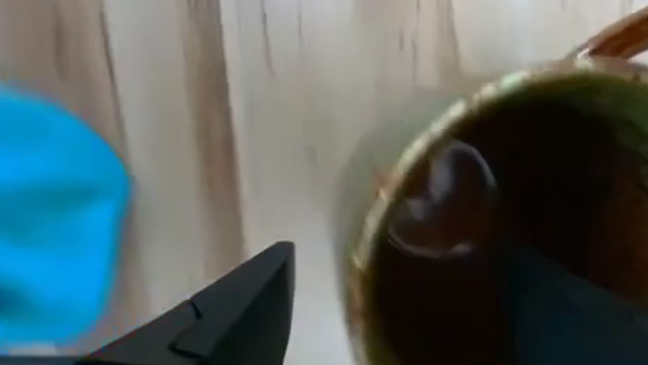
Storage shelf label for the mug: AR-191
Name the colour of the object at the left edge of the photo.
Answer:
Bright blue
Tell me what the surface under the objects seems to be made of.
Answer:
Wood or wood-look material
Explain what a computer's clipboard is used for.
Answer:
A clipboard temporarily holds copied or cut data so that it can be pasted somewhere else.
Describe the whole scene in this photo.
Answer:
A brownish-green mug with a dark interior fills much of the right side, seen from above on a pale surface with wood grain. A bright blue object is partly in view on the left, and dark gripper fingers reach in from the bottom. The picture is rather blurry.
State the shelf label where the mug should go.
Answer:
The mug should go to the shelf labelled AR-191.
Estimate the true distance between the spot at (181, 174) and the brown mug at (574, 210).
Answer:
15.7 centimeters
